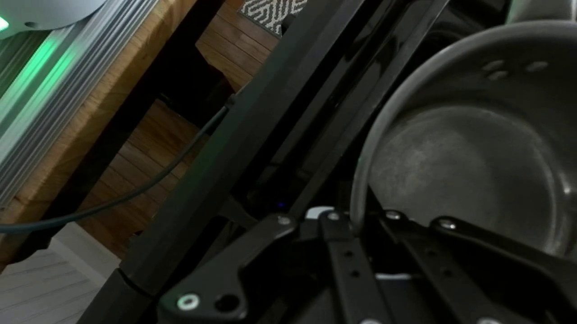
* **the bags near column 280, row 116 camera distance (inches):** No bags visible
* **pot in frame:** True
